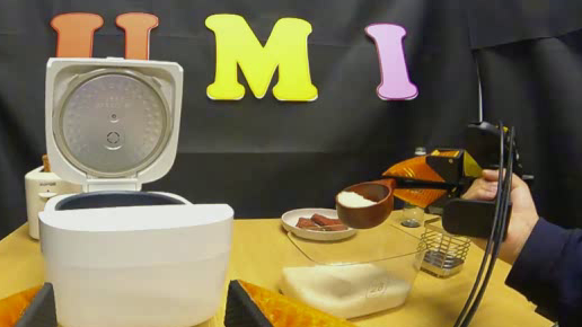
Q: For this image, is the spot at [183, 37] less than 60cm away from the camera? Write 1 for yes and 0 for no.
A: 0
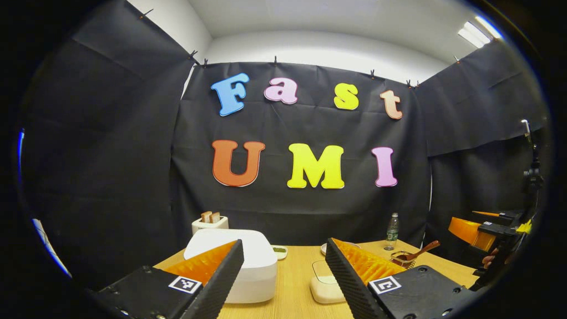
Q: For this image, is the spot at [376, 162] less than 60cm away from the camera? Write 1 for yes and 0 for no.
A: 0
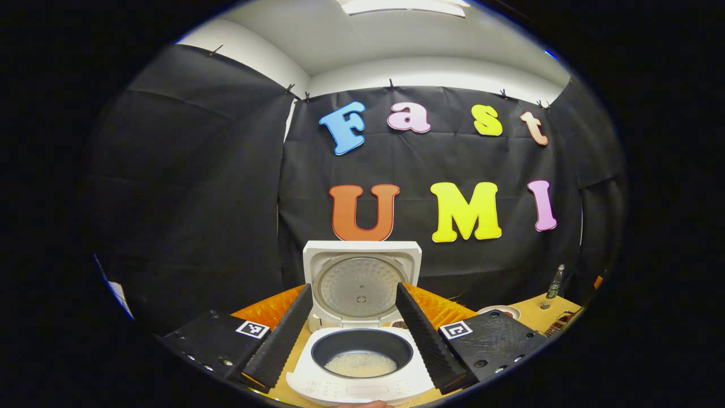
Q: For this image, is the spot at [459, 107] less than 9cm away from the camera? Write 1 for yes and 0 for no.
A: 0
